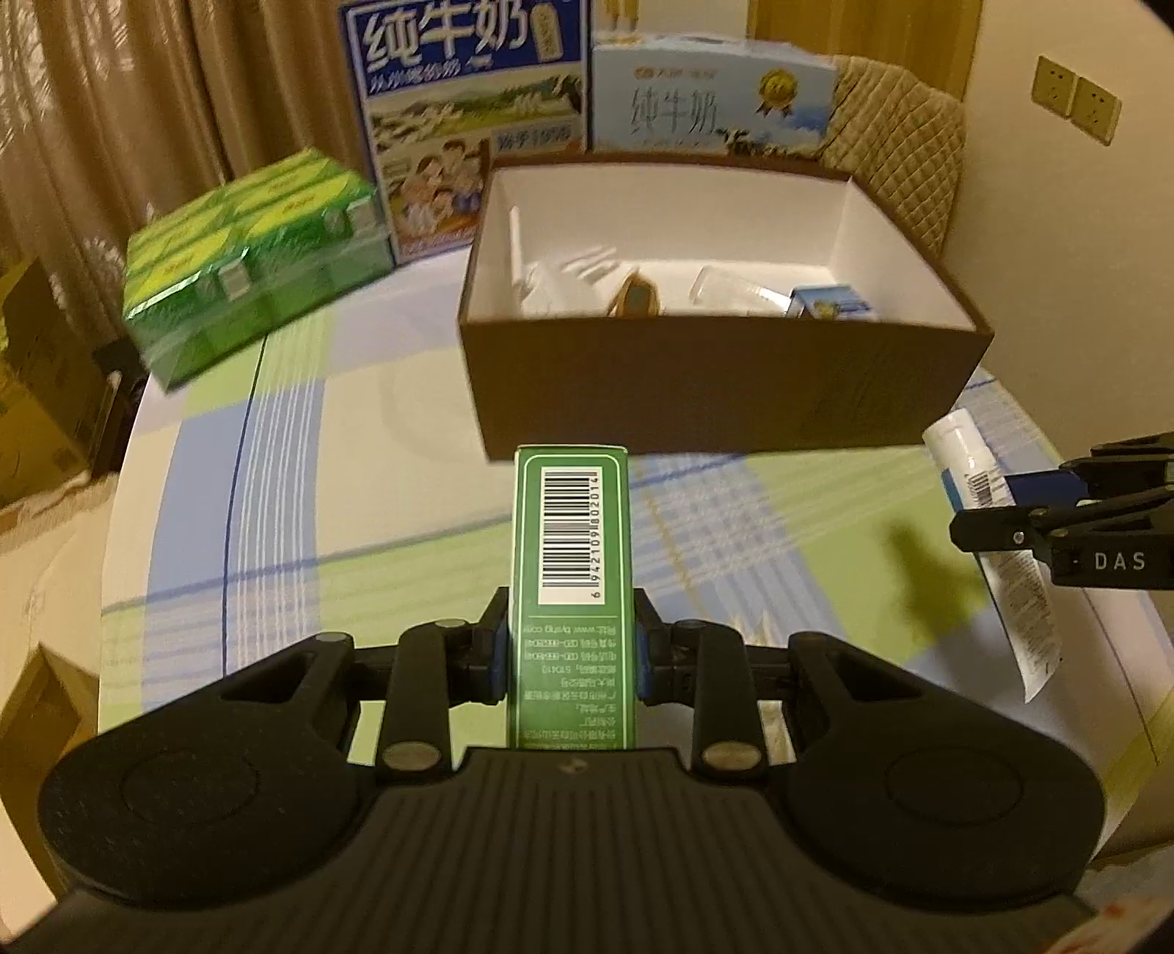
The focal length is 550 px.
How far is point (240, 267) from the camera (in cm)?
36.3
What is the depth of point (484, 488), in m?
0.33
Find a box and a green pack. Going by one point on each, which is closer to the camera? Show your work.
Box: pixel (687, 379), depth ≈ 28.4 cm
Green pack: pixel (572, 667), depth ≈ 10.1 cm
Compare the depths: 10.1 < 28.4
Answer: green pack
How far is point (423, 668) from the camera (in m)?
0.07
